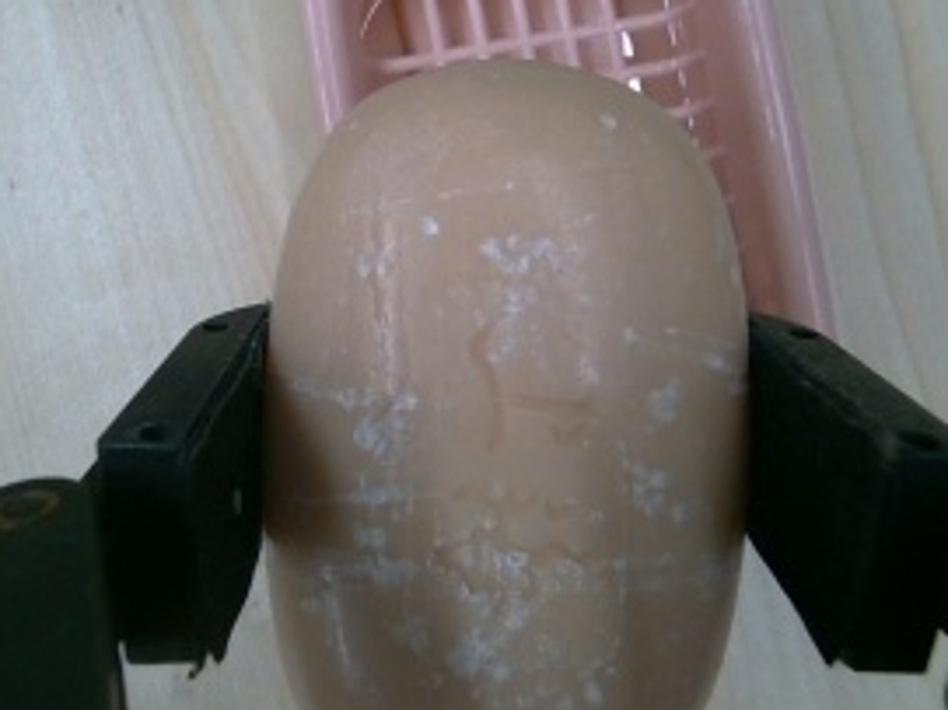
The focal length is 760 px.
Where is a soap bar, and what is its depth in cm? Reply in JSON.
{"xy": [501, 393], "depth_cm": 7.3}
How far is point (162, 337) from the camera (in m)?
0.167
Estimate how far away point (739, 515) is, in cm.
8.3
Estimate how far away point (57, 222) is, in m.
0.167
